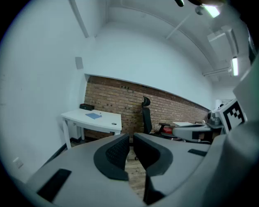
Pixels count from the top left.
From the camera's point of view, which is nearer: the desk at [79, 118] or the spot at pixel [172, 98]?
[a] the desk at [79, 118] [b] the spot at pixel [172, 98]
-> a
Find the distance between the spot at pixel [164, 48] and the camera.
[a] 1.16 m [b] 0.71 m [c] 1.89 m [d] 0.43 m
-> a
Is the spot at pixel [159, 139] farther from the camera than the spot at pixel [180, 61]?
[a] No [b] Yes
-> a
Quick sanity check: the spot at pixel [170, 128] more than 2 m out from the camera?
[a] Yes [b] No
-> b
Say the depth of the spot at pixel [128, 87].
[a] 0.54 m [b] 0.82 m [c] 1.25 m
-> c
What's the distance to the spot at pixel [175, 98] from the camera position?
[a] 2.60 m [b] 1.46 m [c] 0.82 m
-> b
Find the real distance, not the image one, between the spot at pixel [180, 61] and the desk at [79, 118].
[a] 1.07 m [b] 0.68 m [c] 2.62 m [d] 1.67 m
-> c
